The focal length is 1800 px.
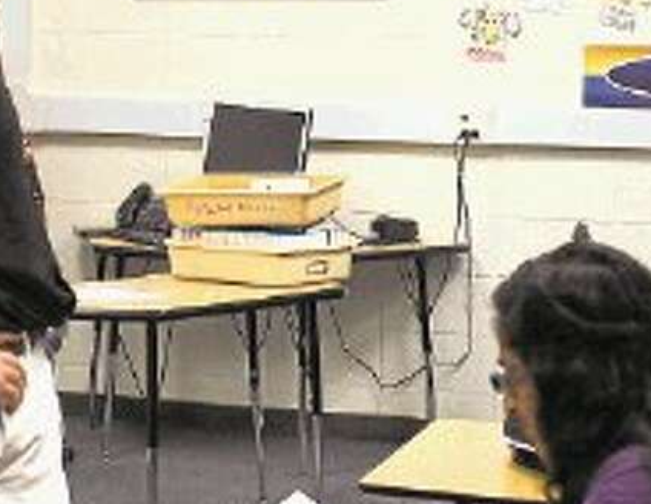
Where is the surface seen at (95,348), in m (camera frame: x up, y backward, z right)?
(-0.37, -7.01, -0.88)

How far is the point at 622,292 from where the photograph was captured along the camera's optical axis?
186 cm

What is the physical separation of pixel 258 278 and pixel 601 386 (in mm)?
3504

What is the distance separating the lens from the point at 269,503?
5.66 meters

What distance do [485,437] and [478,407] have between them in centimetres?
333

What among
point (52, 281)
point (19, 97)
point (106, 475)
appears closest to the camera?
point (52, 281)

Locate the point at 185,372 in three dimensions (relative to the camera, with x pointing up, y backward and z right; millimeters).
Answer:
(-467, -7027, -542)

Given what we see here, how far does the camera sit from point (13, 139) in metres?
2.47

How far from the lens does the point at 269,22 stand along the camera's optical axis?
679 centimetres

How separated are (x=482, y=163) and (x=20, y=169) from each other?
4.15 meters

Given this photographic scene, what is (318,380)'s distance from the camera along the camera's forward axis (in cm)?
604

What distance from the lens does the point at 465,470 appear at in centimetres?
306

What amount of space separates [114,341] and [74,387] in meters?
0.47

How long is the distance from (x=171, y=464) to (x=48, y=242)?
3706mm

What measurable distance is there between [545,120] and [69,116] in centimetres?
190

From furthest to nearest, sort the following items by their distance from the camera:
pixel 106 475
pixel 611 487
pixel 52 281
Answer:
pixel 106 475 → pixel 52 281 → pixel 611 487

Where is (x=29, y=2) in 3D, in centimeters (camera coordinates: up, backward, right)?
(98, -711, -115)

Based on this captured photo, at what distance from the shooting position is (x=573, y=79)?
21.0ft

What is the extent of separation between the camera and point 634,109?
20.7ft

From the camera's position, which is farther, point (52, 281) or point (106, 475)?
point (106, 475)

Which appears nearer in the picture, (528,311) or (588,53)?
(528,311)

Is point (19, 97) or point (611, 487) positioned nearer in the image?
point (611, 487)

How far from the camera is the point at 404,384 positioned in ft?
22.0
